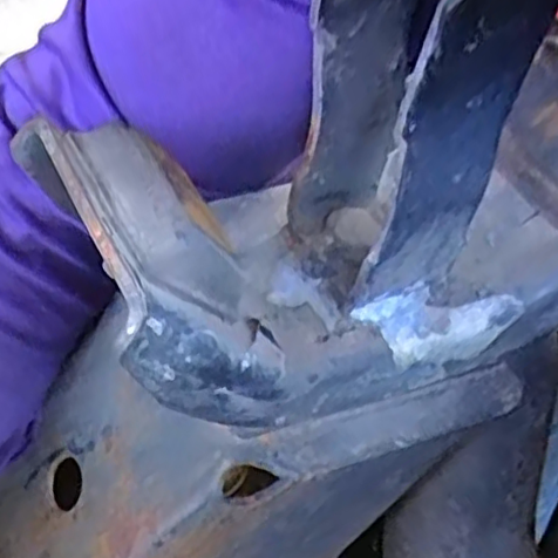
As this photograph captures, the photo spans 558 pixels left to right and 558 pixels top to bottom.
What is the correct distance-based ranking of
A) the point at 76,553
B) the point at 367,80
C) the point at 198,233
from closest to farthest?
the point at 198,233 → the point at 367,80 → the point at 76,553

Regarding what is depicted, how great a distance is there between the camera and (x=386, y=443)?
0.903ft

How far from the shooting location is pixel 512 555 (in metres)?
0.367

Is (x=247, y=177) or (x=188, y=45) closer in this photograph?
(x=188, y=45)

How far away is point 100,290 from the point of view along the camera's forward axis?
0.315m

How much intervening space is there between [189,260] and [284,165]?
0.117 meters

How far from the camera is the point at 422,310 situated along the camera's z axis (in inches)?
10.65

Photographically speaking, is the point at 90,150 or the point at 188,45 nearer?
the point at 90,150

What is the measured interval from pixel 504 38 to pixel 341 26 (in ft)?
0.176

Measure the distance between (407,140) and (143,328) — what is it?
0.091 metres

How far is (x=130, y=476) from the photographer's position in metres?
0.282

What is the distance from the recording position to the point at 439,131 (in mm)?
223

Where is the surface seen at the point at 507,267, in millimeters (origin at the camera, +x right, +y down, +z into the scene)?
(79, -1, 288)

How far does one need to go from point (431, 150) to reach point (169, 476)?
14.3 centimetres

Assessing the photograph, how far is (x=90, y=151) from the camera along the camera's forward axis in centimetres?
22.1

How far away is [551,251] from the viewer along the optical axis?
286 millimetres

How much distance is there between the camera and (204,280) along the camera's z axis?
0.688 ft

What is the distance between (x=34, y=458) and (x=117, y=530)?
6.5cm

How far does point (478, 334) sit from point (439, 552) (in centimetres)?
14.8

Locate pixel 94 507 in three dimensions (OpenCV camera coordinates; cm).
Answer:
(-7.8, 9.6, 29.2)

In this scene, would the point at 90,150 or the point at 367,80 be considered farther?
the point at 367,80

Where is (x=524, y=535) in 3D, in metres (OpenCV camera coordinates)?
(0.118, 0.127, 0.369)

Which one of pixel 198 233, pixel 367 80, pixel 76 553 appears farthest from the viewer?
pixel 76 553
